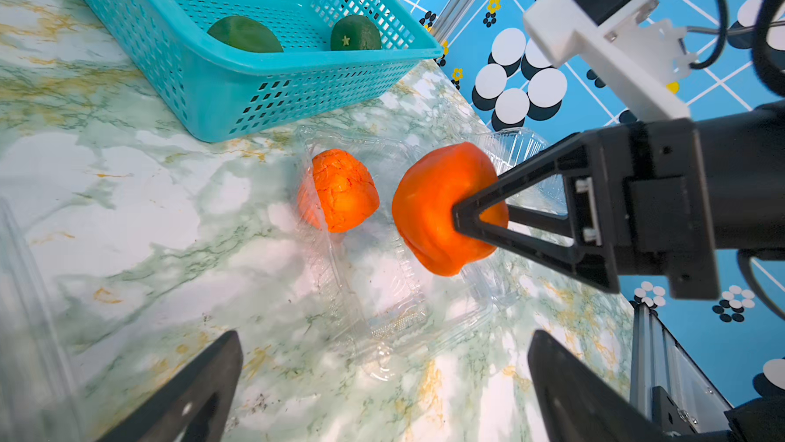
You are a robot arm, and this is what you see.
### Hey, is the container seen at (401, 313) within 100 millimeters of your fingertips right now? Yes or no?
No

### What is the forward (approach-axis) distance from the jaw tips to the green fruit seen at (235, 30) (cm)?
That'd be 19.9 centimeters.

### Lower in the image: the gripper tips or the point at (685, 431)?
The point at (685, 431) is lower in the image.

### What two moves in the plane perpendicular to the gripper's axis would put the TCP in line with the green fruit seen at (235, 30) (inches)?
You'd move 4.6 inches to the left and 3.2 inches up.

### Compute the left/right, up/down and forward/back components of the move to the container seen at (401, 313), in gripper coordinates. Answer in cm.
In the gripper's own frame, the offset from the fingertips to the container seen at (401, 313) is 1.9 centimeters to the right, 12.0 centimeters down and 11.3 centimeters forward.

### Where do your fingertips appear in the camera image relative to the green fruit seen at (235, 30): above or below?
In the camera image, the fingertips are below the green fruit seen at (235, 30).

